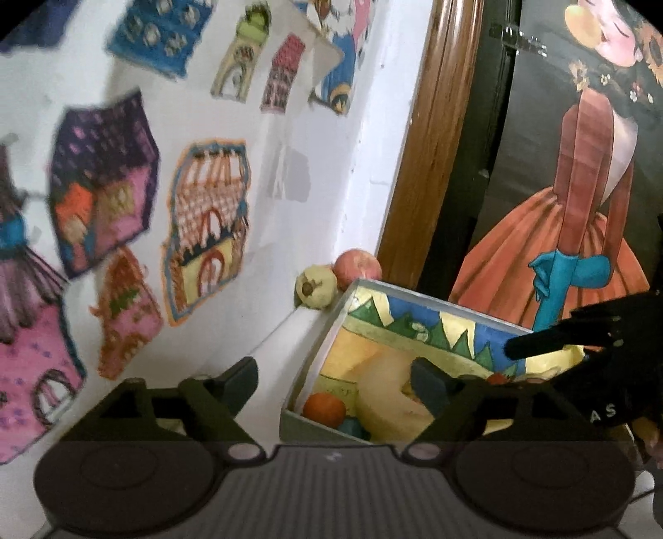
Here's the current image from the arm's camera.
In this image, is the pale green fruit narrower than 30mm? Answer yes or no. no
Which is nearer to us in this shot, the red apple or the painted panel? the red apple
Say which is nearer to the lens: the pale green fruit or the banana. the banana
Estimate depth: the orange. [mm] 208mm
